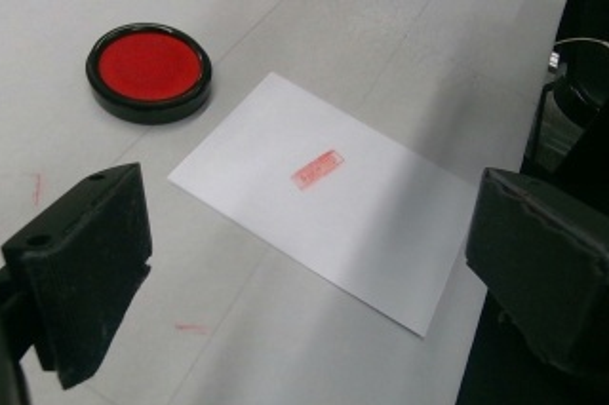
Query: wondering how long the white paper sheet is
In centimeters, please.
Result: 14.9
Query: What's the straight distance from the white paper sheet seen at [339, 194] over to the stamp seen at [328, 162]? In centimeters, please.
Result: 2.2
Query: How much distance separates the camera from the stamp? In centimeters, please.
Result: 23.7
